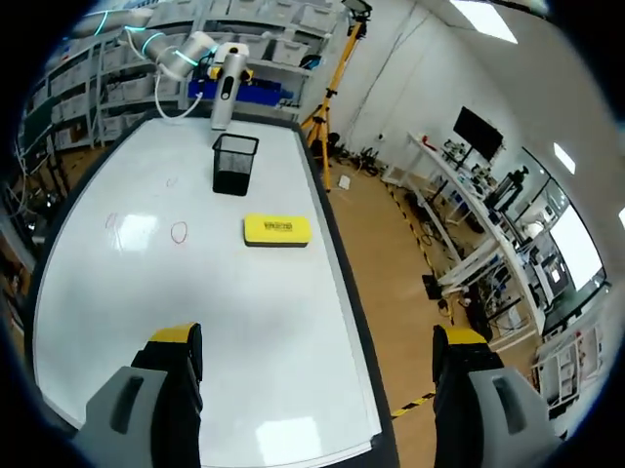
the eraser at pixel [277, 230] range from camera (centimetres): 32.4
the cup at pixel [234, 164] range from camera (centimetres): 32.3
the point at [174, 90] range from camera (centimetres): 121.0
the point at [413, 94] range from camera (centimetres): 207.0
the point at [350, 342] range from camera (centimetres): 27.1
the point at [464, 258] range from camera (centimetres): 213.8
